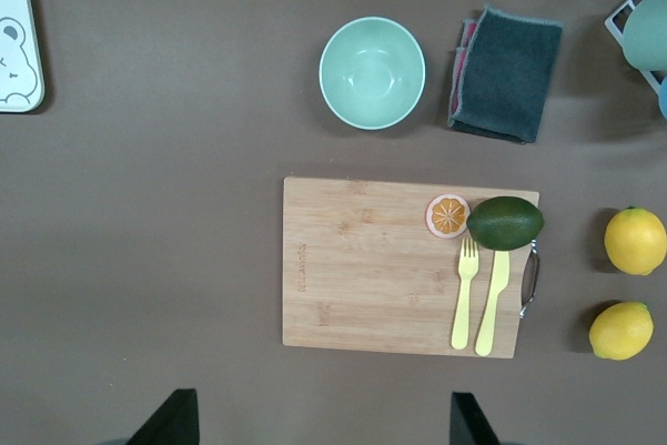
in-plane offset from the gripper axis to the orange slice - Right: 13.2 cm, then up: 5.9 cm.
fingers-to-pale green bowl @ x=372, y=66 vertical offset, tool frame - Up: 23.3 cm.
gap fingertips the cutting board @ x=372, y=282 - 42.0 cm.
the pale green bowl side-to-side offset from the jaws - Right: 3.3 cm.
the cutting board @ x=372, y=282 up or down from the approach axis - Down.
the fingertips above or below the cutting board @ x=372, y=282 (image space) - Below.
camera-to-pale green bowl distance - 51.3 cm.
